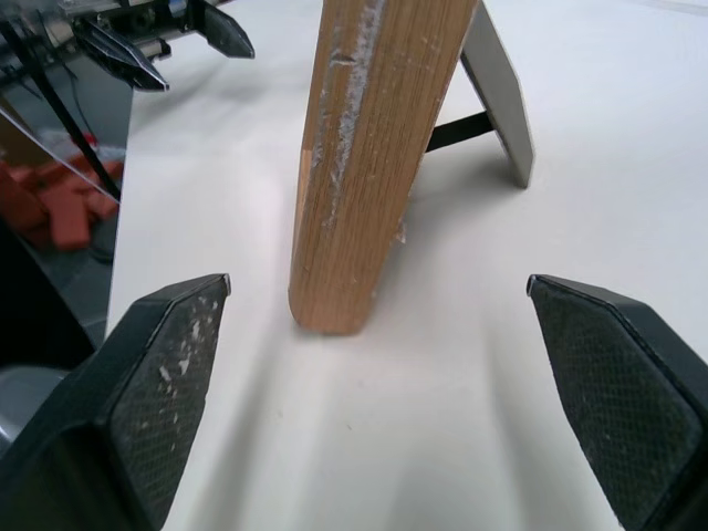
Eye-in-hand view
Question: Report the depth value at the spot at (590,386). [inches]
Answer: 3.1 in or so.

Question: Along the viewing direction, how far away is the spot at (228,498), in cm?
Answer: Around 13.3 cm.

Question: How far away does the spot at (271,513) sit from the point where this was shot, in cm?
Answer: The depth is 12.7 cm.

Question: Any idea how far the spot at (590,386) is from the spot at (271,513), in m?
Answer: 0.097 m or so.

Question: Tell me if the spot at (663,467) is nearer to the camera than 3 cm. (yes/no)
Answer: no

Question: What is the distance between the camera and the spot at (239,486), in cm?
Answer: About 13.5 cm from the camera.

